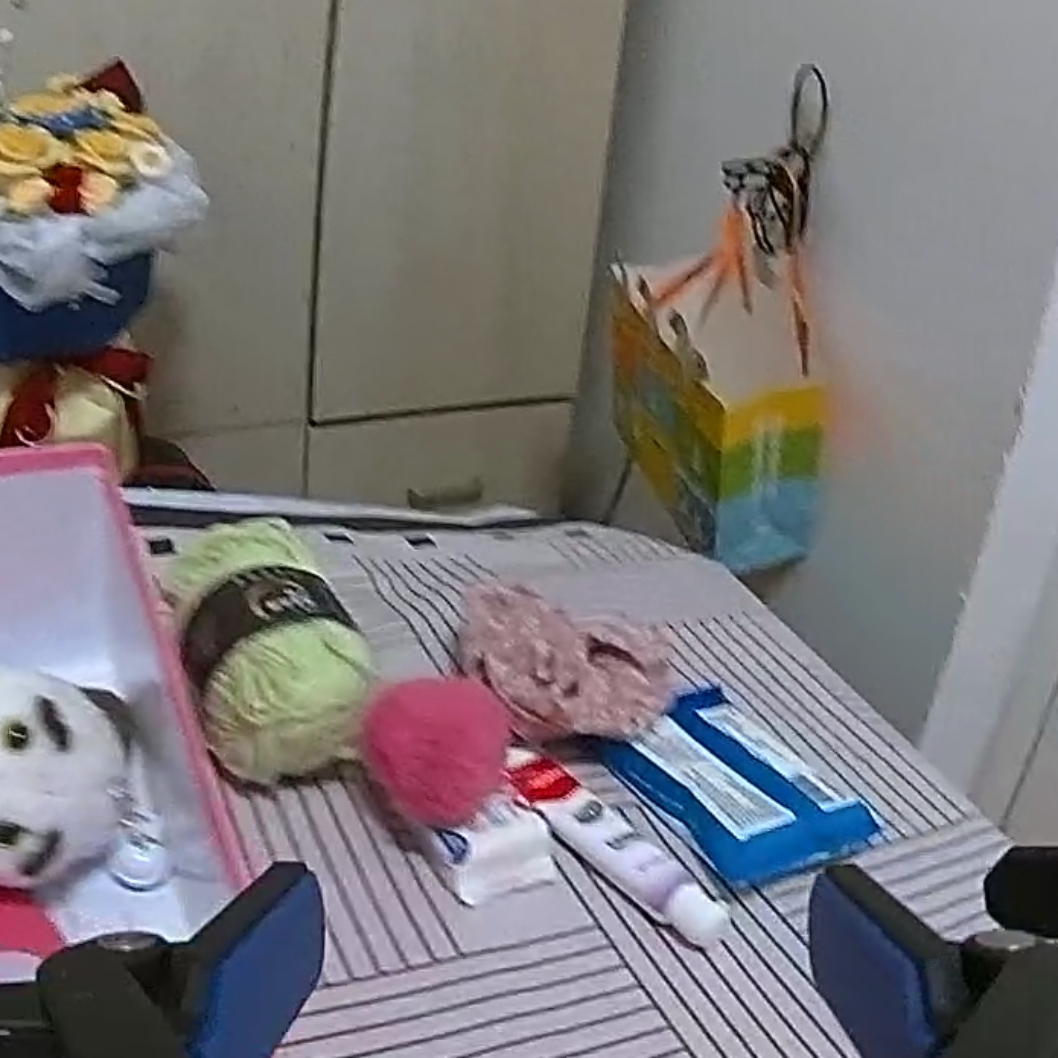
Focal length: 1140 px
Is the fluffy pink pompom wider than 0.042 m in width?
A) Yes
B) No
A)
In the frame, is the panda plush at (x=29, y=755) to the right or to the left of the dusty pink fluffy scrunchie?
A) left
B) right
A)
Would the dusty pink fluffy scrunchie be too wide for fingers opened to 0.1 m?
A) No
B) Yes
A)
Seen from the wrist camera, is moving the fluffy pink pompom toward the panda plush a move to the right or to the left?
A) left
B) right
A)
Toward which side of the image, left or right, must the green yarn skein move to be horizontally centred?
A) right
B) left
A)
